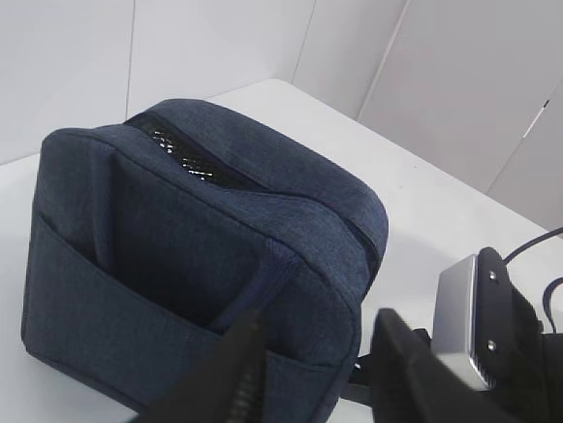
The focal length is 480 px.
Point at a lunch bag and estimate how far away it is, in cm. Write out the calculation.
Position in the image: (175, 252)
Edge pixels: (34, 193), (360, 339)
Span in the image = √((360 - 34)² + (339 - 193)²) = 357 px
Actual span ≈ 22.1 cm
Depth = focal length × actual span / span in the image = 480 × 22.1 / 357 = 29.7 cm
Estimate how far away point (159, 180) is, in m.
0.250
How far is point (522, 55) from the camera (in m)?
1.069
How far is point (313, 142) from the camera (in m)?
0.728
